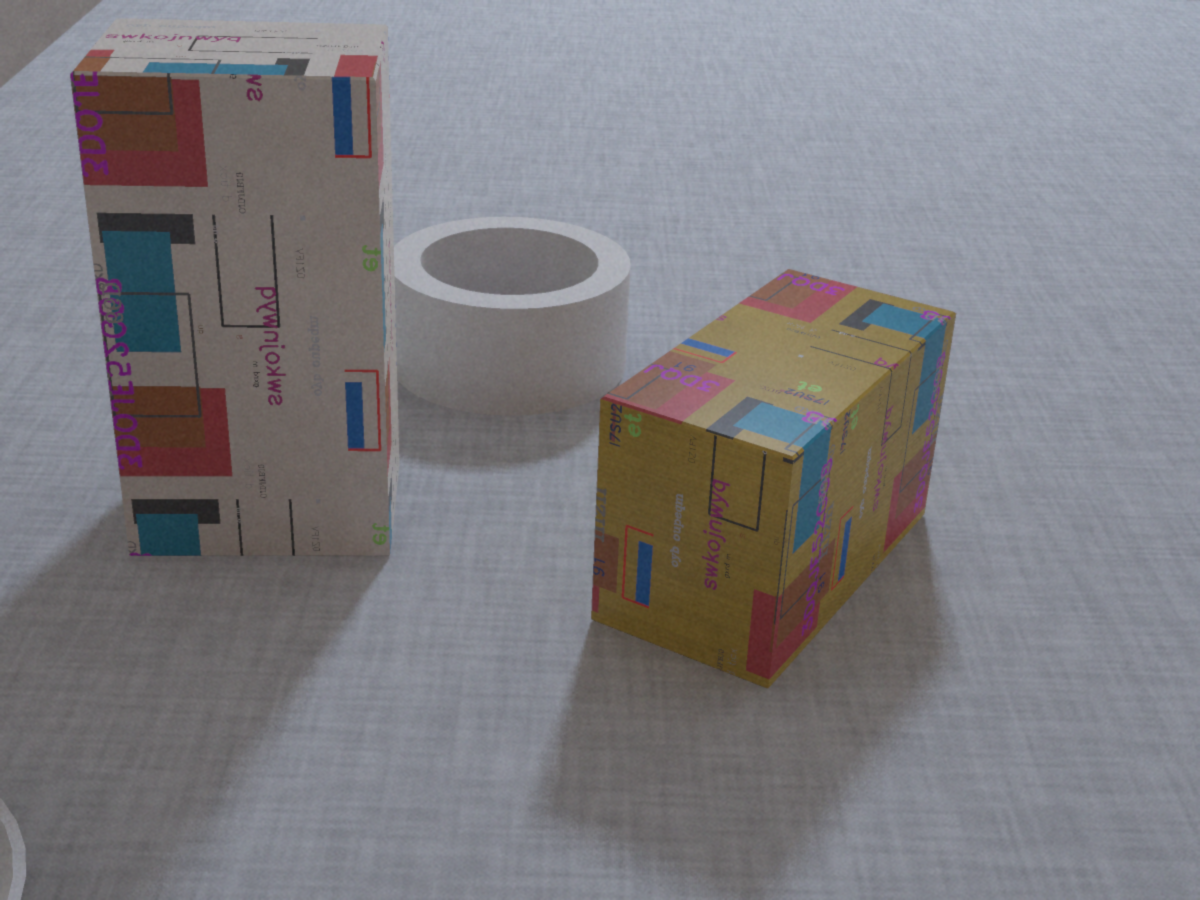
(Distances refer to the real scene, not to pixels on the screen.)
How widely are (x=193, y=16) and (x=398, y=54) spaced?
186mm

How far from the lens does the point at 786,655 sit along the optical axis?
1.661 feet

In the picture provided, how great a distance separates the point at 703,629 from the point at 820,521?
0.051 m

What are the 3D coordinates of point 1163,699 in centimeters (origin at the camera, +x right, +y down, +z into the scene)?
(17.8, 7.9, 50.4)

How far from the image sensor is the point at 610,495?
504mm

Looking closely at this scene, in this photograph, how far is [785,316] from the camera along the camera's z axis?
0.549 meters

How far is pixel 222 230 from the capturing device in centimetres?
49.8

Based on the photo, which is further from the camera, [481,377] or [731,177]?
[731,177]

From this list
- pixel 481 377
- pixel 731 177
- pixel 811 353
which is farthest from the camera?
pixel 731 177

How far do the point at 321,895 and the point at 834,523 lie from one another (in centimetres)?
19.8

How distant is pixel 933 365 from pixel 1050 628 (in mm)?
98

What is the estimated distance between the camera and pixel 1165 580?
56.6cm

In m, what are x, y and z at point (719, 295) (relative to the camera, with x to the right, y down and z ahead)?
(0.058, -0.075, 0.775)

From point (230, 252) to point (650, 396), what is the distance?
14.0 centimetres

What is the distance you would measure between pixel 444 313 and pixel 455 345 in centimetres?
1.4

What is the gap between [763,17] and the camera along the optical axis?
1.273 m

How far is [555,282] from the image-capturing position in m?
0.719

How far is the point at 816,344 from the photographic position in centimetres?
52.9

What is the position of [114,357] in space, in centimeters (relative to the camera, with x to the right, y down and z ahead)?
(-15.7, -3.0, 51.6)

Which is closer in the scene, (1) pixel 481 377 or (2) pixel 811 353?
(2) pixel 811 353

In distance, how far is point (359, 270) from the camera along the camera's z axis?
1.663ft

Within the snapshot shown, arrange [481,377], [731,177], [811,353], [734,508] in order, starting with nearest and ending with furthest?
[734,508] → [811,353] → [481,377] → [731,177]
